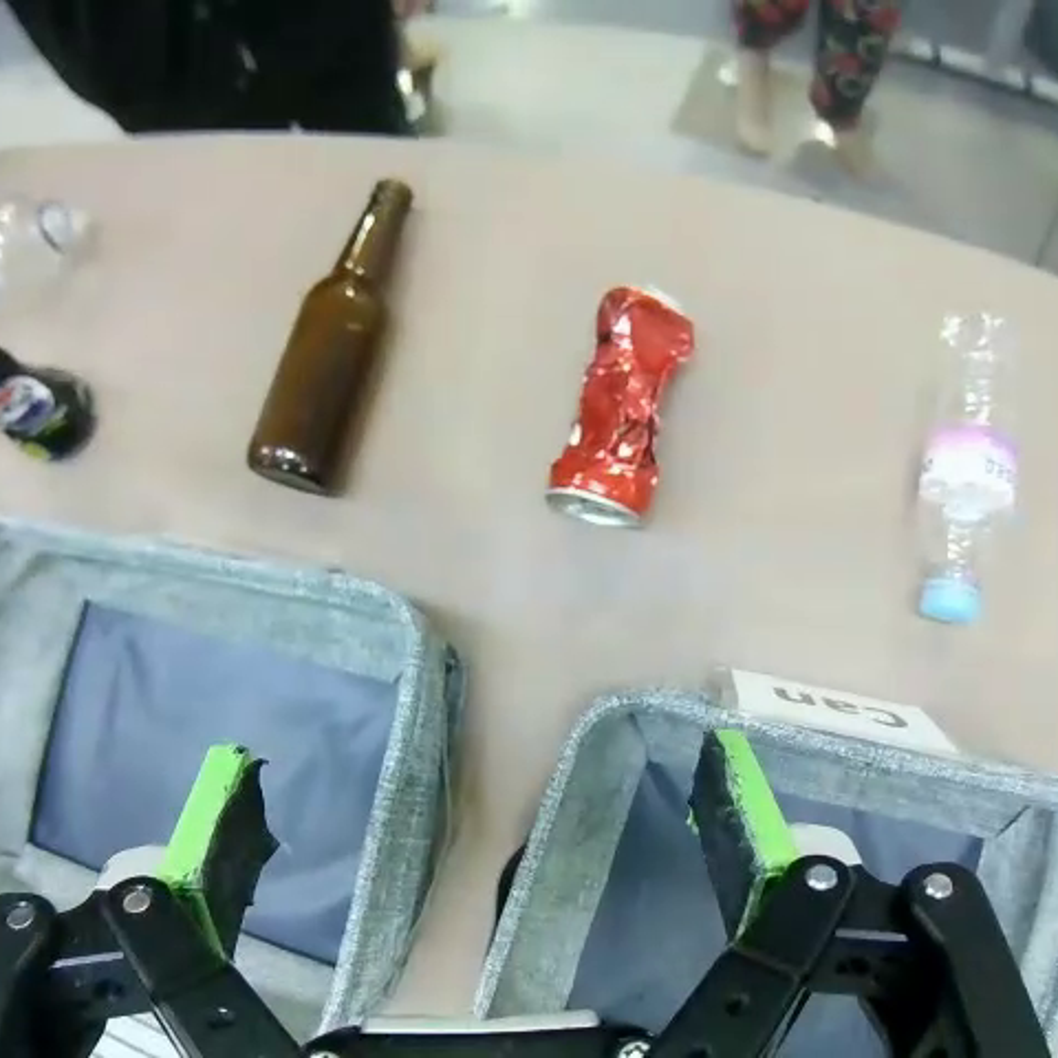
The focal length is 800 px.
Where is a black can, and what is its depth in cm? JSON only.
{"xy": [1, 386], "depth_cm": 42.0}
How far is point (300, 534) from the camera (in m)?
0.454
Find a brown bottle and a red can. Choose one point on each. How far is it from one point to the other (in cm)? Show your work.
Brown bottle: pixel (329, 355), depth: about 42.6 cm
Red can: pixel (622, 406), depth: about 39.3 cm
Difference in the image plane: about 15.6 cm
Depth difference = 42.6 - 39.3 = 3.3 cm
Total distance = sqrt(difference in the image plane^2 + depth difference^2) = sqrt(15.6^2 + 3.3^2) = 15.9 cm
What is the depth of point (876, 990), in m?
0.088
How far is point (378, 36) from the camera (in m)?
0.742
